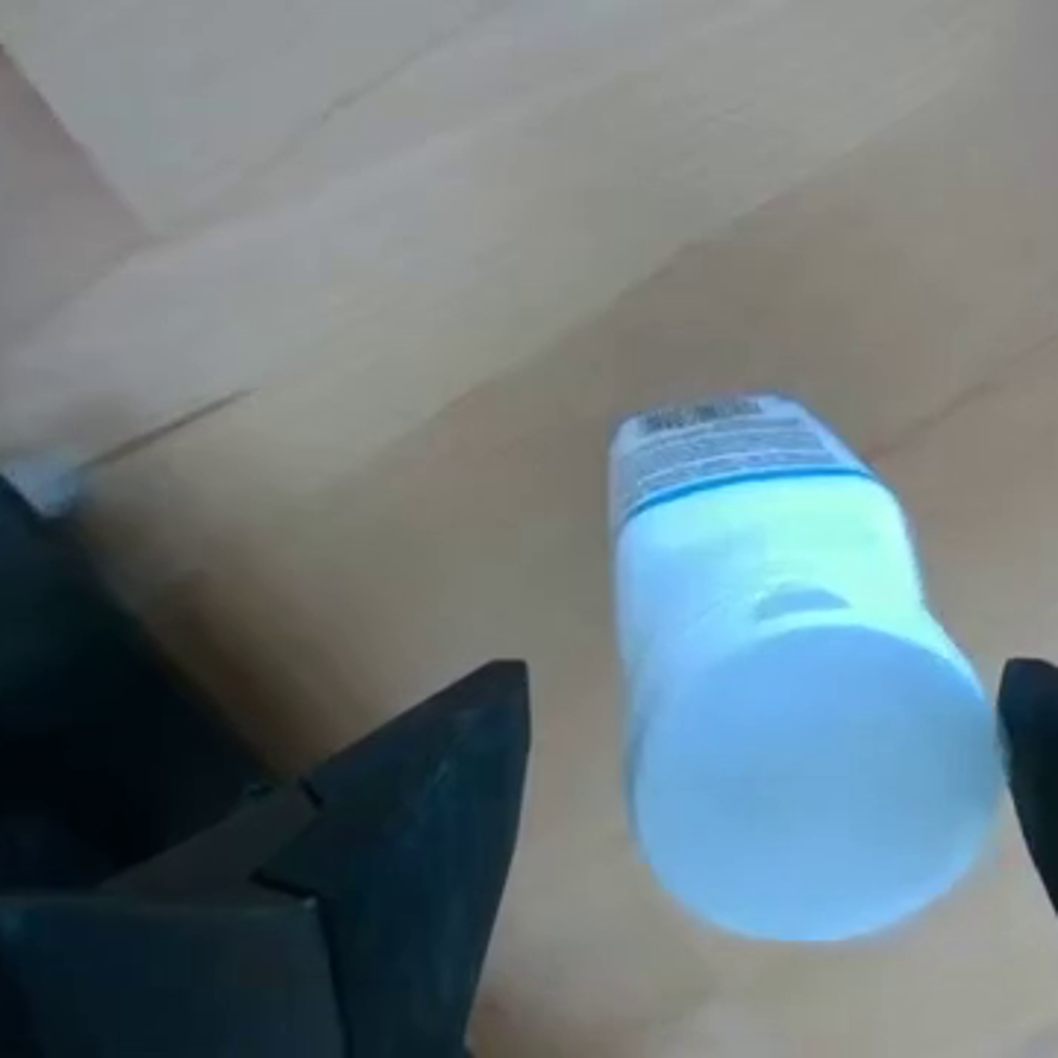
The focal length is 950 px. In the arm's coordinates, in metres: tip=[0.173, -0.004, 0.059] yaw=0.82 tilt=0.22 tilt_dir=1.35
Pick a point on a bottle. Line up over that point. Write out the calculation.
Bottle: at (815, 747)
Spot straight below the gripper: (757, 704)
Offset right in the image ≈ 0.001 m
Offset up in the image ≈ 0.001 m
Image right, in the arm's axes = (cos(yaw), sin(yaw)) = (cos(0.82), sin(0.82)) = (0.682, 0.731)
Image up, in the arm's axes = (-sin(yaw), cos(yaw)) = (-0.731, 0.682)
Move = offset right × image right + offset up × image up = 0.001 × (0.682, 0.731) + 0.001 × (-0.731, 0.682) = (0.000, 0.001) m
Goal = tip + move = (0.173, -0.004) + (0.000, 0.001) = (0.173, -0.003) m
Length of the move = √(0.000² + 0.001²) = 0.001 m
Already lined up (within 0.02 m)? 0.001 < 0.02, so yes
